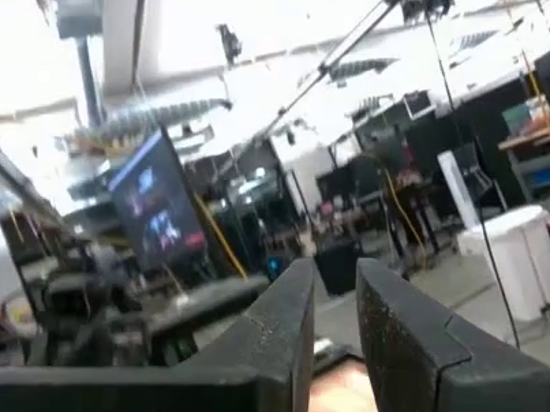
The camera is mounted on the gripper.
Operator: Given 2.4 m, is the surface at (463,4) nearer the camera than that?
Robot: No
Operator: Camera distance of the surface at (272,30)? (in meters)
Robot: 4.4 m
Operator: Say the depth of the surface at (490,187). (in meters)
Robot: 4.5 m
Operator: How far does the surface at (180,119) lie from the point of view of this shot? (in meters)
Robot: 4.9 m
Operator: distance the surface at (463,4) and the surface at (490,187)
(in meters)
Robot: 2.0 m
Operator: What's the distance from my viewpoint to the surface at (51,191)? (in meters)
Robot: 4.6 m
